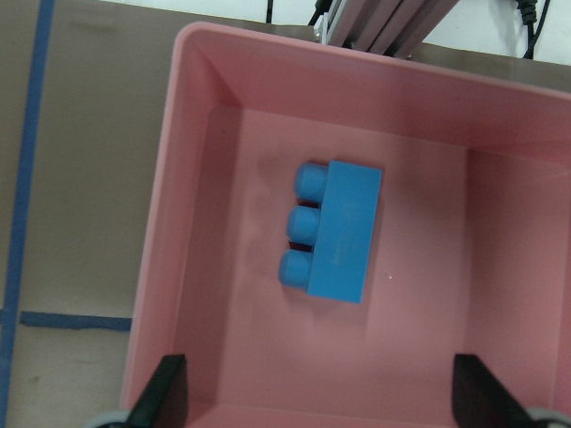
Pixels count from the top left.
Which half of the photo should I crop off to remove the part of the box at x=477, y=268, right or left?
Right

Does dragging the box at x=477, y=268 leftward take it away from the middle of the image?
No

